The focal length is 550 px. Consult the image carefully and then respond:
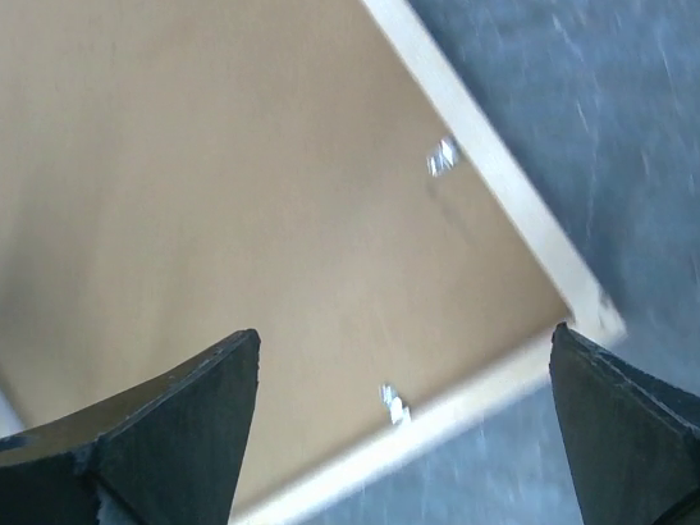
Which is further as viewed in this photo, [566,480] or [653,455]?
[566,480]

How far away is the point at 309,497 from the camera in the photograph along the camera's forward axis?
0.956 ft

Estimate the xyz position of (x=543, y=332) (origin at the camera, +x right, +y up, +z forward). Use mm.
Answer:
(86, -31, 238)

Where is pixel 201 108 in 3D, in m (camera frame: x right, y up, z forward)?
(-0.072, 0.076, 0.283)

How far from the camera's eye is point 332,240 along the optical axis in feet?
0.88

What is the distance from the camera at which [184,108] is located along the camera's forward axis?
28.7 cm

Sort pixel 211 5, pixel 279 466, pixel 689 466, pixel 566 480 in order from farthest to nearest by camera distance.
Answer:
pixel 279 466 > pixel 211 5 > pixel 566 480 > pixel 689 466

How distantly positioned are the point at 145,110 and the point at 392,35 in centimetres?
13.5

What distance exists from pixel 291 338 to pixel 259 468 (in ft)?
0.25

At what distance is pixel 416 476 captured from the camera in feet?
0.91

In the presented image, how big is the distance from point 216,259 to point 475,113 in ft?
0.48

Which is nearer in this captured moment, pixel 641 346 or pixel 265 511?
pixel 641 346

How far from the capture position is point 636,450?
0.285 feet

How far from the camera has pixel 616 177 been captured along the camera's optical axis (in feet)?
0.75

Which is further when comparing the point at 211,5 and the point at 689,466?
the point at 211,5

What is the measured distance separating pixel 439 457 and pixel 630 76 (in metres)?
0.20

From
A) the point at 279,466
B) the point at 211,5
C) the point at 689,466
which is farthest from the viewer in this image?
the point at 279,466

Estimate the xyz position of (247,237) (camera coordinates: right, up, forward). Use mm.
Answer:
(-50, 12, 283)

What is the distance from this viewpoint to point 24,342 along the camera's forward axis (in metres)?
0.35

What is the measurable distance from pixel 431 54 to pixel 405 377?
149 millimetres

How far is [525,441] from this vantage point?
25.4cm

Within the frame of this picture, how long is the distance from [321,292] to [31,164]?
0.19m

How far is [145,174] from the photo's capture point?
30.1cm
